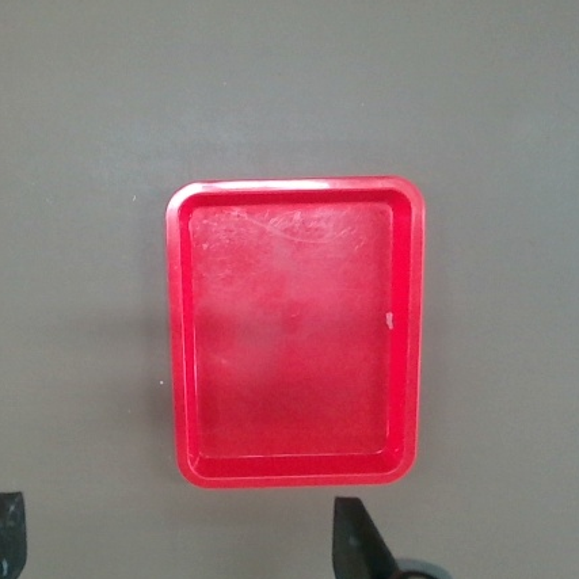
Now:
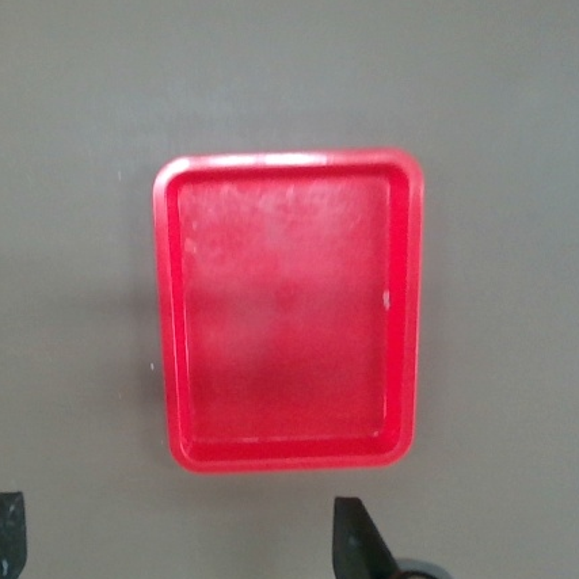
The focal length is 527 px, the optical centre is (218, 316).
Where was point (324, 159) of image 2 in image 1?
[330, 185]
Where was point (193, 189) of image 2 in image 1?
[204, 212]
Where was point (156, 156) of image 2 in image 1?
[170, 180]
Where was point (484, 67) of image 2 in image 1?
[482, 101]
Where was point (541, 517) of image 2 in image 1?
[543, 537]
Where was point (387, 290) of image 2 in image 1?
[390, 311]
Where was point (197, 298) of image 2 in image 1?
[206, 317]
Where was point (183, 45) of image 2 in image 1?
[198, 77]
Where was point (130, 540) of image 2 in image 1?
[136, 555]
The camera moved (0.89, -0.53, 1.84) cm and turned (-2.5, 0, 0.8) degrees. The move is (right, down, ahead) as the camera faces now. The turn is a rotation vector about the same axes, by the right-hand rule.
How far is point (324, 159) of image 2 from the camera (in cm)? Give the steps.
Match in image 1: (330, 185)
Lens distortion: small
With the camera's turn undone = (330, 185) rotated by (2.5, 0, -0.8) degrees = (329, 159)
Parallax in x = 329 - 324 = 5 px, too small to triangulate
Estimated depth ~ 50.8 cm
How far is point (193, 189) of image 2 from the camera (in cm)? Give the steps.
Match in image 1: (204, 212)
Lens distortion: small
With the camera's turn undone = (204, 212) rotated by (2.5, 0, -0.8) degrees = (202, 188)
Parallax in x = 202 - 193 = 9 px, too small to triangulate
Estimated depth ~ 53.6 cm
